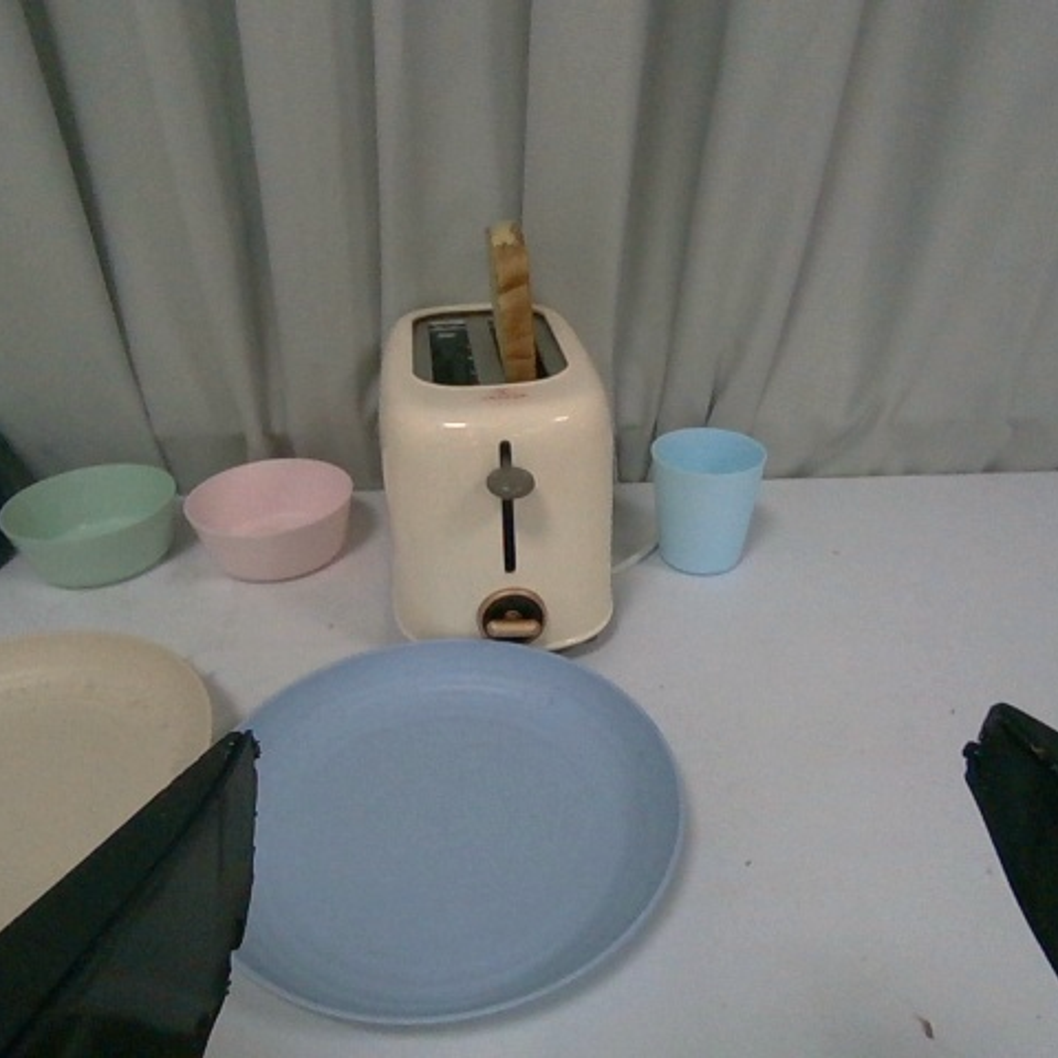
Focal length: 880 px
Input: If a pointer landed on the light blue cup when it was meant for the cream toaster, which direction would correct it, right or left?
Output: left
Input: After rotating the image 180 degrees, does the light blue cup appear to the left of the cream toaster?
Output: yes
